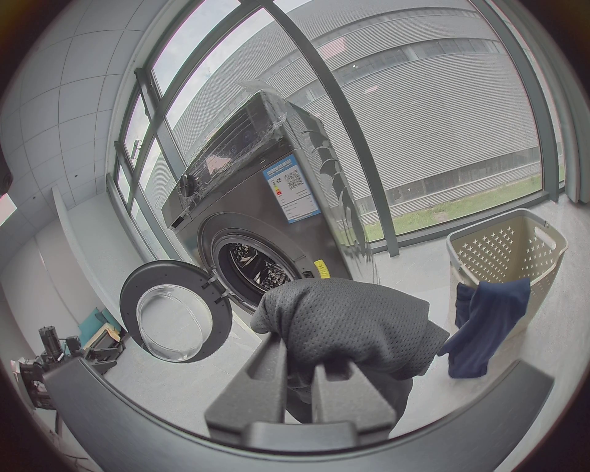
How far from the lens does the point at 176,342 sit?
18.46 inches

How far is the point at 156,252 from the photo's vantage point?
2711 millimetres

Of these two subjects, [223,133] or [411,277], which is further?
[411,277]

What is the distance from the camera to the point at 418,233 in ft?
2.869

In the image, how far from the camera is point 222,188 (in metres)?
0.322

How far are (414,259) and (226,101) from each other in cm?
165.6

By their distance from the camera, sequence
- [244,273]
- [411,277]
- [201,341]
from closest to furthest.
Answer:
[201,341], [244,273], [411,277]

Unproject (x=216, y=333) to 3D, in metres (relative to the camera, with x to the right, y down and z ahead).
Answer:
(-0.318, 0.395, 0.539)

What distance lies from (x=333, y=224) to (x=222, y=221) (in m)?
0.280

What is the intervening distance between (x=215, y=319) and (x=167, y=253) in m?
2.586

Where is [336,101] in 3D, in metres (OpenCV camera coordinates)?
(0.202, -0.653, 0.626)

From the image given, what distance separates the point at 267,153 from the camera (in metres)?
0.249

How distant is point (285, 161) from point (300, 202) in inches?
2.95

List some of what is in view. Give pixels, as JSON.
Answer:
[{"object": "grey garment", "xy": [351, 320]}]

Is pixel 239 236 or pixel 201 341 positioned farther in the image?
pixel 201 341

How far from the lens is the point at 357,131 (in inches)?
26.27

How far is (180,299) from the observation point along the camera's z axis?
0.460 m

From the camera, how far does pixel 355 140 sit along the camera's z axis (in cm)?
69.1
